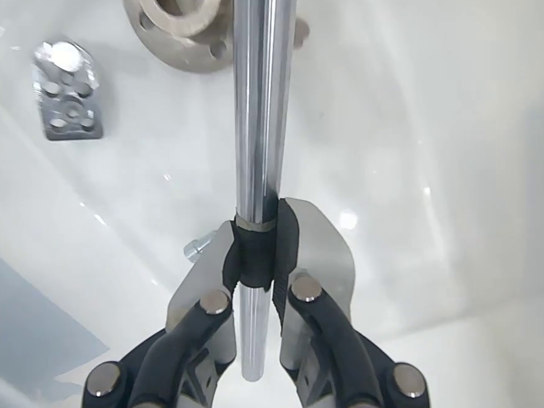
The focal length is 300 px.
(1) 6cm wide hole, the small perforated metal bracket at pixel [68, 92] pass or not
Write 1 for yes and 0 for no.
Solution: 1
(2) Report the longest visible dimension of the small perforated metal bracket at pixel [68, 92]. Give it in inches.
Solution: My estimate is 1.7in.
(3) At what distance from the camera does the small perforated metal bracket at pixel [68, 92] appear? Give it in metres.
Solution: The small perforated metal bracket at pixel [68, 92] sits about 0.133m away.
